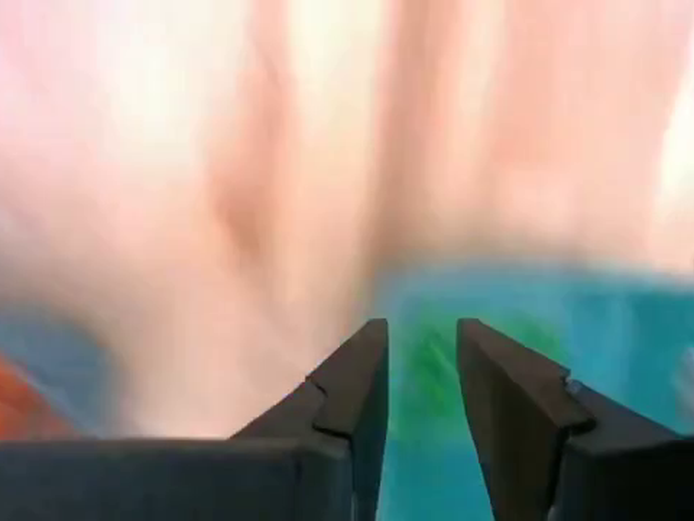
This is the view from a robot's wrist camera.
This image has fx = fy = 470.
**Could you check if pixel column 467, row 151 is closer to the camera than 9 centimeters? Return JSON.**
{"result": false}

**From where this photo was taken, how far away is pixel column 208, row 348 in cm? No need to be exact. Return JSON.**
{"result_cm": 19}

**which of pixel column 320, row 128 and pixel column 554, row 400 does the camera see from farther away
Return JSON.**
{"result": "pixel column 320, row 128"}

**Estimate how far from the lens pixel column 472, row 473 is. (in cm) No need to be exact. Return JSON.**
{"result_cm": 21}

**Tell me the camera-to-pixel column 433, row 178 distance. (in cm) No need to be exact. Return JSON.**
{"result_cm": 19}

